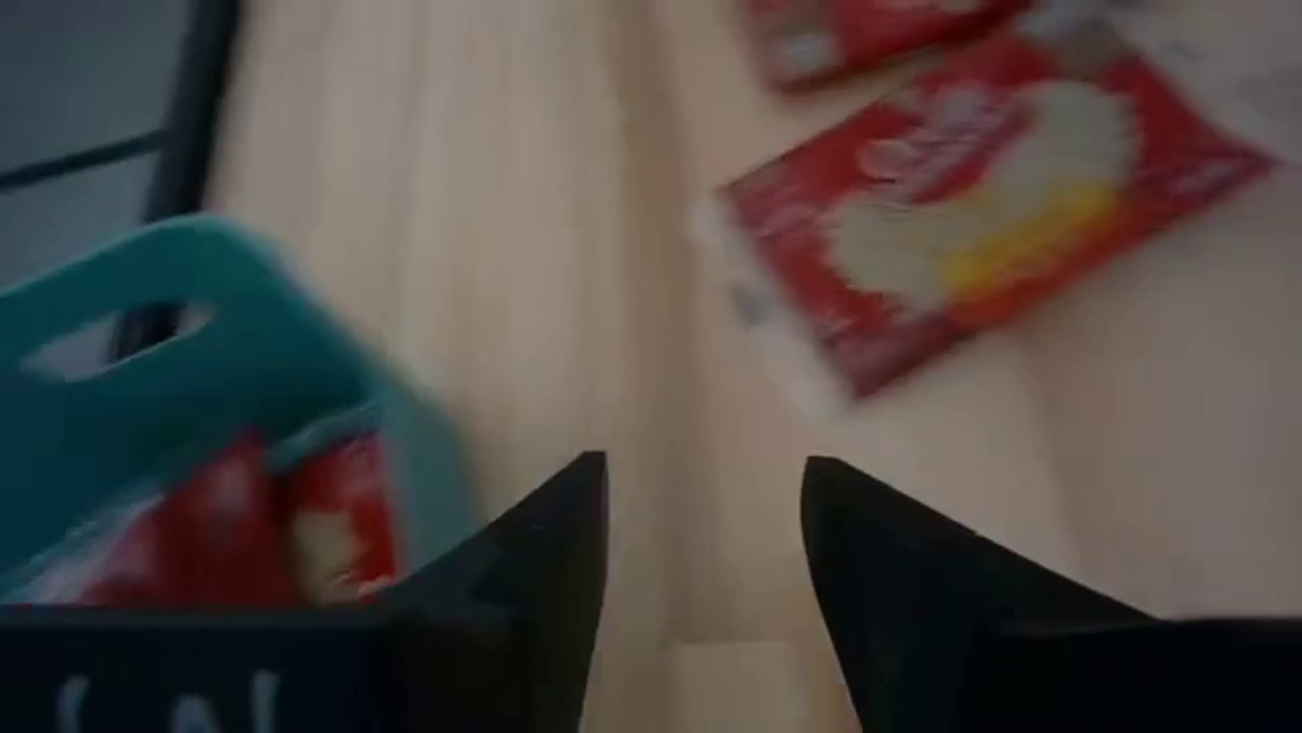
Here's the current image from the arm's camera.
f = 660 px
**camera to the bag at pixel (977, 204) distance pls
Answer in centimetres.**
24.0 centimetres

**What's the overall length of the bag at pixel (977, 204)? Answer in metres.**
0.165 metres

